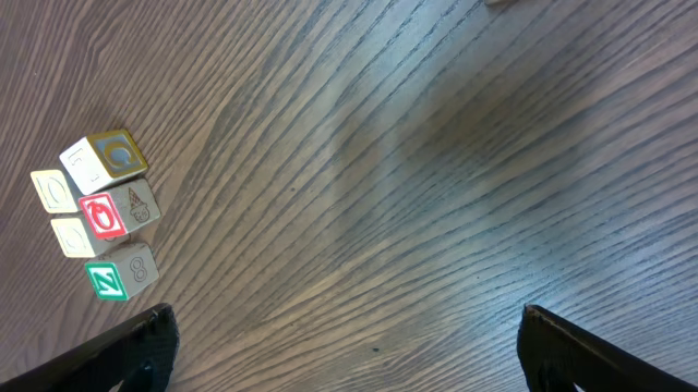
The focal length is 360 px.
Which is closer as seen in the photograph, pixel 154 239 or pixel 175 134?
pixel 175 134

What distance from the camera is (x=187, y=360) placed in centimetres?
30.1

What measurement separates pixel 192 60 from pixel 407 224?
15.6 centimetres

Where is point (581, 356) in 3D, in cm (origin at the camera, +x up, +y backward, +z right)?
(-3.2, -7.0, 4.7)

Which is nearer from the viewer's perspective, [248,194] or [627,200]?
[627,200]

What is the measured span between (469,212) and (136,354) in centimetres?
15.9

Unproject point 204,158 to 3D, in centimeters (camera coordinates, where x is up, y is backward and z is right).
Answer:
(2.3, -22.4, -9.0)

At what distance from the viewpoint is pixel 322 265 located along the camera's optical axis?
0.741 ft

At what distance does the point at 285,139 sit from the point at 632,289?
19.7 cm

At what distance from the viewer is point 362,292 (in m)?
0.224

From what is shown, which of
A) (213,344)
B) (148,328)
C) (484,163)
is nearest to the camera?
(148,328)

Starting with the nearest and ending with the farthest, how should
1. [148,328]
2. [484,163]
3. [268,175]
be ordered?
[148,328] → [484,163] → [268,175]

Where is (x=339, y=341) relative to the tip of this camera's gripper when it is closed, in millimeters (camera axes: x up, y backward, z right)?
(-67, -149, -4)

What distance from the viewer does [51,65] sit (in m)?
0.235

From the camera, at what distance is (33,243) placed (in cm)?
30.8

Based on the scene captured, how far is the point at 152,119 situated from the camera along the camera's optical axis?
0.740 ft

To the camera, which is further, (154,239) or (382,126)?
(154,239)

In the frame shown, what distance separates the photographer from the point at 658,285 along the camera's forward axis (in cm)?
17.2

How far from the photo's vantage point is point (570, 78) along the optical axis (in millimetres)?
154

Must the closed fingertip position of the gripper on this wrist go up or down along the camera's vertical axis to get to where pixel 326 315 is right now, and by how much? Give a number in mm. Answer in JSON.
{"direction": "down", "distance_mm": 47}

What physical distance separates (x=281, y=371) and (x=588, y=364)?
24.8 centimetres

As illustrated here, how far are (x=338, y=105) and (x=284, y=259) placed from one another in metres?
0.108

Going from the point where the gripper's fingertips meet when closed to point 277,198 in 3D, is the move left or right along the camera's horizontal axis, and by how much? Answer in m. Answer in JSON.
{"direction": "left", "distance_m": 0.042}

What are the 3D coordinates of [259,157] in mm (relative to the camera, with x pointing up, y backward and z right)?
(22, -212, -52)

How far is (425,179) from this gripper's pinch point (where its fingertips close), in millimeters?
111

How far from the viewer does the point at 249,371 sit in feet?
0.927

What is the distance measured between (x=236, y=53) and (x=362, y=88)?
7.4cm
